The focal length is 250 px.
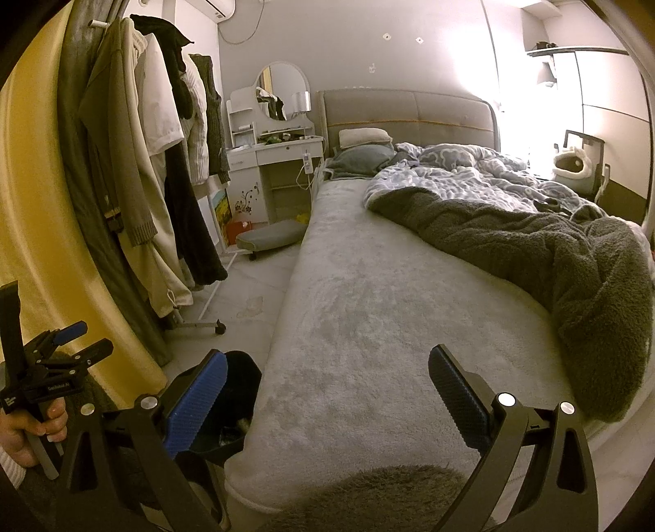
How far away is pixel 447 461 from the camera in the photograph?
17.0 centimetres

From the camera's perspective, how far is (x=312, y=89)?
1.60m

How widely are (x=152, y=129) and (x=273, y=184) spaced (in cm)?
142.6

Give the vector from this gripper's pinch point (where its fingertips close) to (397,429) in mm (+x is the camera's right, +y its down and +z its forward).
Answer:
(70, 120, 84)

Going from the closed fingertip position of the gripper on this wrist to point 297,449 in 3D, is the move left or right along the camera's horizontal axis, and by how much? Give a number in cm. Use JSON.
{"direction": "left", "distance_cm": 3.2}

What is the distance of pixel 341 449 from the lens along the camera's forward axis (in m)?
0.20

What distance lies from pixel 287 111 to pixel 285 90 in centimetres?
18.8

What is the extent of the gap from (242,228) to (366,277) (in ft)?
5.01

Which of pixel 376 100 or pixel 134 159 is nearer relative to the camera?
pixel 134 159

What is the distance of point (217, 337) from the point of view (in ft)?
3.19

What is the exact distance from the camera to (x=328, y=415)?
0.24m

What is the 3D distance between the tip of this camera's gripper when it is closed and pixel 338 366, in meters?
0.18

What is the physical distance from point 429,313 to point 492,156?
169.2cm

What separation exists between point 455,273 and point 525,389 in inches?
10.43

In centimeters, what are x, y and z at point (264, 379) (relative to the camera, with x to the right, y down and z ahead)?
(-8.7, 14.3, 31.5)

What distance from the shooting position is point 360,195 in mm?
950

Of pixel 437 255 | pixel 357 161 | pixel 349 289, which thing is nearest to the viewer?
pixel 349 289

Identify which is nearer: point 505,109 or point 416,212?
point 416,212

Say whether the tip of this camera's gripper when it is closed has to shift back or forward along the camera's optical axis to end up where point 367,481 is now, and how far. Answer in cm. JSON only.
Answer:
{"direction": "forward", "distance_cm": 4.1}

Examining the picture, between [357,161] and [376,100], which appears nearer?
[357,161]

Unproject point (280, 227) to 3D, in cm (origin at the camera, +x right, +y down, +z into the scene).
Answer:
(-33.0, -33.3, 170.2)

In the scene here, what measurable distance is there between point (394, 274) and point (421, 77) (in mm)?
2064

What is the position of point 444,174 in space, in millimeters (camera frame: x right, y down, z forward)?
(610, -530, 1138)

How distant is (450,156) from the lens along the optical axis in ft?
4.32

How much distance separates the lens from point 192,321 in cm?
99.6

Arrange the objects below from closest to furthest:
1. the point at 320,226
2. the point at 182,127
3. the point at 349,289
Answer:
1. the point at 349,289
2. the point at 320,226
3. the point at 182,127

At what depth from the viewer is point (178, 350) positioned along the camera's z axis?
35.69 inches
